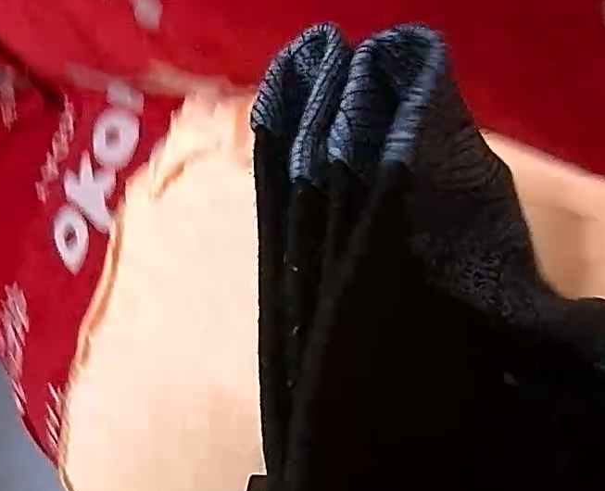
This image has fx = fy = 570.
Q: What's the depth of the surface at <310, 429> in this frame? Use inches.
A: Roughly 3.5 inches from the viewpoint.
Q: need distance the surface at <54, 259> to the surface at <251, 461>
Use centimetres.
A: 43.0 centimetres
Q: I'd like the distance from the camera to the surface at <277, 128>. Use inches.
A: 4.7 inches, roughly.
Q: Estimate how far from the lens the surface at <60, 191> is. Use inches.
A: Looks like 28.5 inches.
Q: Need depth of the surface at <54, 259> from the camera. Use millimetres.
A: Maybe 691 millimetres.
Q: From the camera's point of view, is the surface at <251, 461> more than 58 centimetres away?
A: nope
